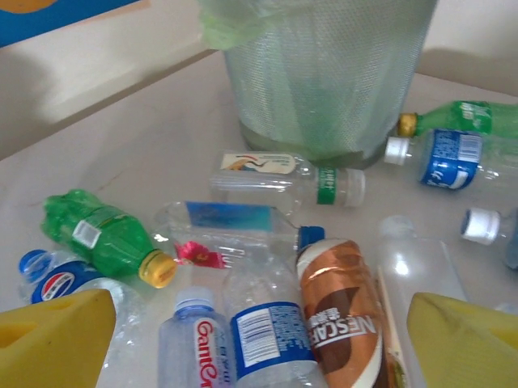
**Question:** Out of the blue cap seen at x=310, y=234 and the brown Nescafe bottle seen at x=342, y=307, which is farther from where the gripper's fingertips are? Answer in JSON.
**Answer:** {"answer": "blue cap"}

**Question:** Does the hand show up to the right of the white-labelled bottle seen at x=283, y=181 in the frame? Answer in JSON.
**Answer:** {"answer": false}

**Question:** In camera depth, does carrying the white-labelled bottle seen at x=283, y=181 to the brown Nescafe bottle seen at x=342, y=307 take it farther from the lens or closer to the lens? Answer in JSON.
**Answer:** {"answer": "closer"}

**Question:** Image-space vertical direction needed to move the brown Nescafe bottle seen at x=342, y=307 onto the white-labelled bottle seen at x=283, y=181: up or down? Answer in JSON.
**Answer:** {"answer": "up"}

